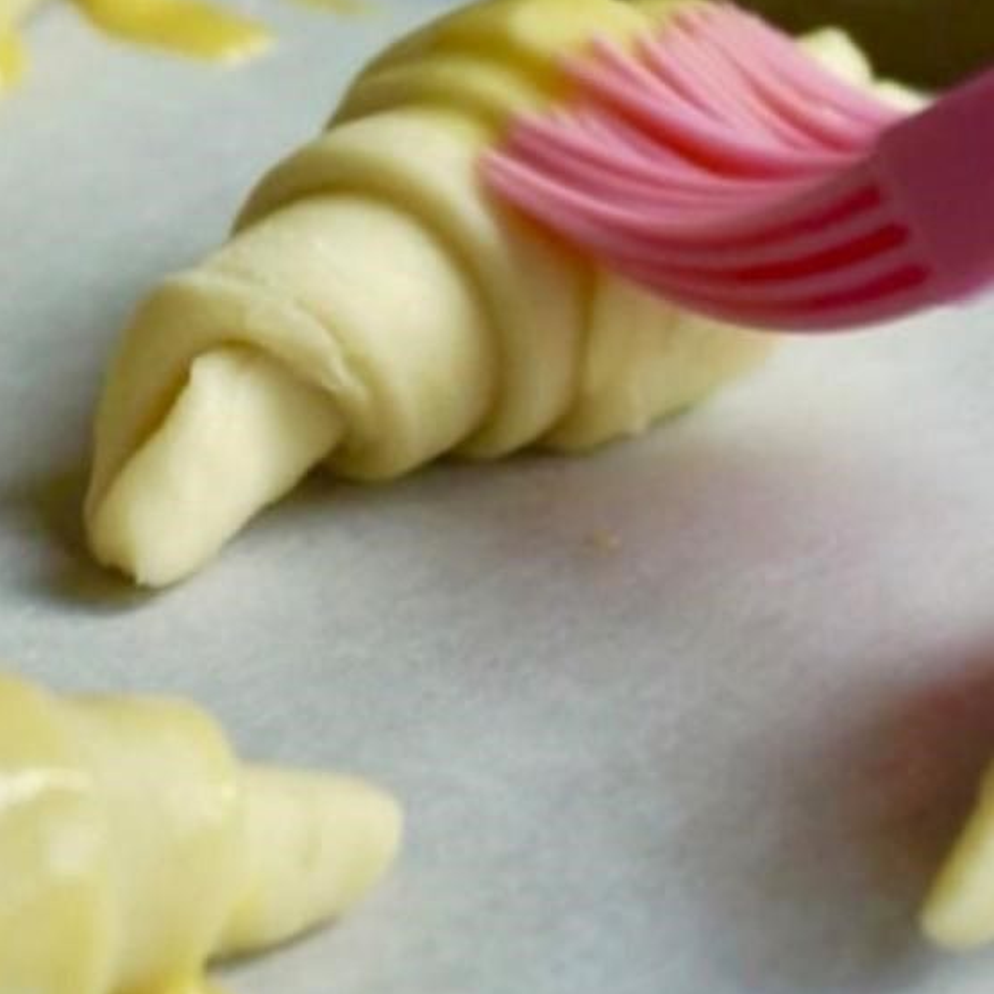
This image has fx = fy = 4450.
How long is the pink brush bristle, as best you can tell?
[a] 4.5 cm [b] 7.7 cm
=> a
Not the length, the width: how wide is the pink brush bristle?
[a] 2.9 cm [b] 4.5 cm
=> a
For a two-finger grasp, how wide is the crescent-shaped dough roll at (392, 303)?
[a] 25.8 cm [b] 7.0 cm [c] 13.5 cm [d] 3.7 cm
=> d
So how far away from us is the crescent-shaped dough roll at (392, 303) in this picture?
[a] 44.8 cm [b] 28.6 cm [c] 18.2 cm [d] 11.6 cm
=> a
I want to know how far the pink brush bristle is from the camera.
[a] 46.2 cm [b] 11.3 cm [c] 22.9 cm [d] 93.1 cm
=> a
